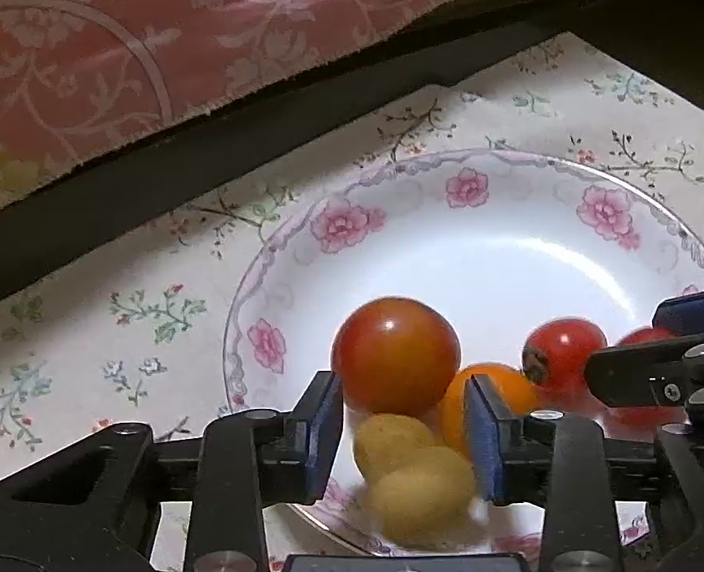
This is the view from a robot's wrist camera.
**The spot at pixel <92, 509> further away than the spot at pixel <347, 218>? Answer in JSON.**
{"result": false}

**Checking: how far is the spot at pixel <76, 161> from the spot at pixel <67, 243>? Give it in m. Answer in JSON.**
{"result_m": 0.046}

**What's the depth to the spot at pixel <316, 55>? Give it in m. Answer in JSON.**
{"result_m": 0.276}

